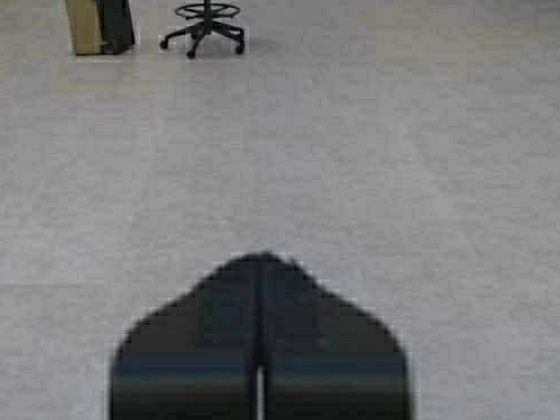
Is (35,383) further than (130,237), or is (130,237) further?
(130,237)

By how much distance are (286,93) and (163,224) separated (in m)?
1.714

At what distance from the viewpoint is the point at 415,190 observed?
307.7 cm

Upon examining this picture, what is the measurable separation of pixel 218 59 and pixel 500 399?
3.542 m

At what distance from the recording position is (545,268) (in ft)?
8.204

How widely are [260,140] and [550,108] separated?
1618 millimetres

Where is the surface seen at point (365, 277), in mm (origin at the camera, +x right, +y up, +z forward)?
(281, -222, 2449)

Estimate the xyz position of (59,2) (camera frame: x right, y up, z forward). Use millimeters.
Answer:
(-1943, 1824, 6639)

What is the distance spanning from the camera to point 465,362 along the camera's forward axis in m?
2.045

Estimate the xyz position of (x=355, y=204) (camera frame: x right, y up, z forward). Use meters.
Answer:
(0.298, 0.023, 2.957)

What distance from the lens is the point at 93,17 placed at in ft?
16.365

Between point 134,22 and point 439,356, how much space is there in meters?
4.654

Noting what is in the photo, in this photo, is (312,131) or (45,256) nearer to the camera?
(45,256)

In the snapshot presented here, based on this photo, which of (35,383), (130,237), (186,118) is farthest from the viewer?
(186,118)

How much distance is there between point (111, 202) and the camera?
9.894 feet

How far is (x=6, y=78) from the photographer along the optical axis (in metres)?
4.597

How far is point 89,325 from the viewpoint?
88.04 inches

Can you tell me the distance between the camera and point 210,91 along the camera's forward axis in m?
4.355

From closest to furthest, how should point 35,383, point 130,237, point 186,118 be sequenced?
1. point 35,383
2. point 130,237
3. point 186,118

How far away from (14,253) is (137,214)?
0.493 metres

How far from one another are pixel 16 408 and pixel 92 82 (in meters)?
2.968

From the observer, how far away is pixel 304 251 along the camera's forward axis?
2591 millimetres

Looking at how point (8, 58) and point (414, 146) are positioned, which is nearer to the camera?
point (414, 146)
